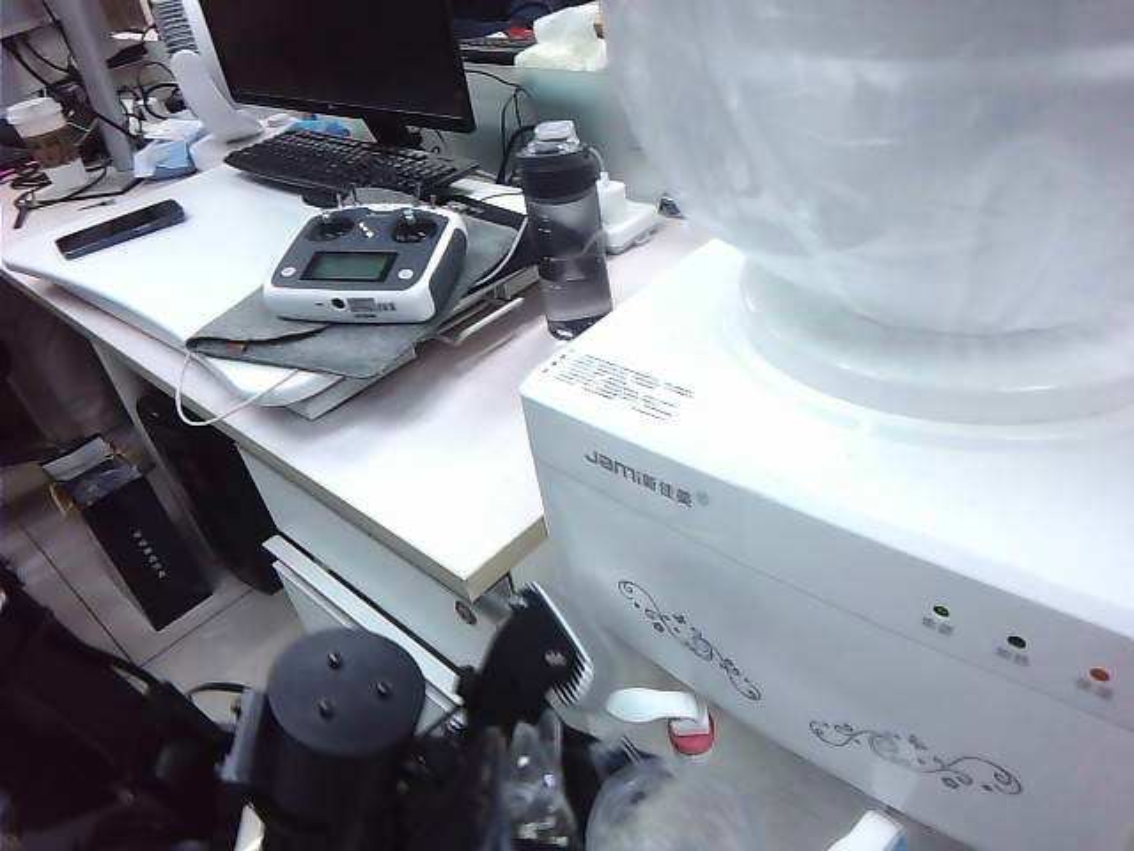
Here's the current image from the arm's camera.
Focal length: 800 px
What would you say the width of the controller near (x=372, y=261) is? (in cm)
About 17.3 cm
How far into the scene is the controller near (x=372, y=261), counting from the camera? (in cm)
About 76.0 cm
